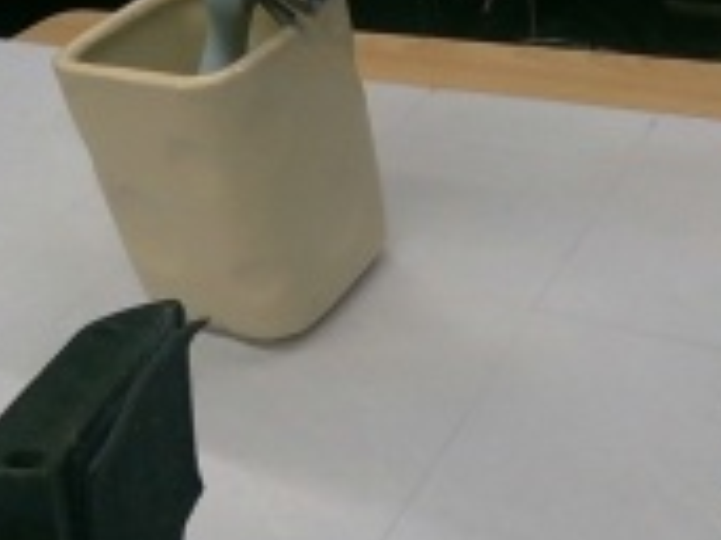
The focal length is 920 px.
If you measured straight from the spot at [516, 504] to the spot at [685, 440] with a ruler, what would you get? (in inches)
2.2 inches
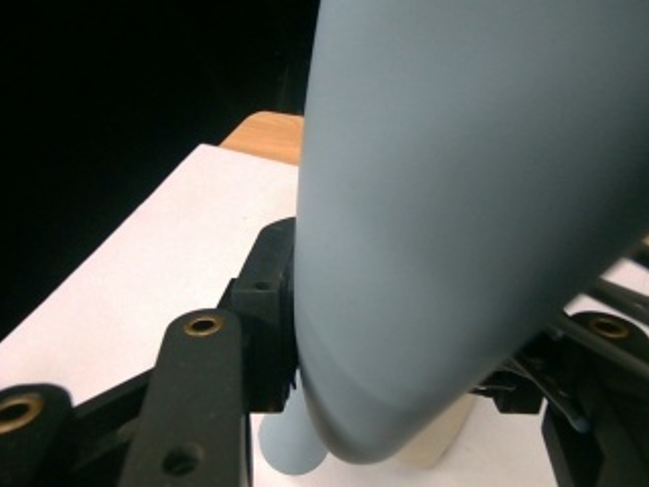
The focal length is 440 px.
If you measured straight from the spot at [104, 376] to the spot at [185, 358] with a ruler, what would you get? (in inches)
15.2 inches
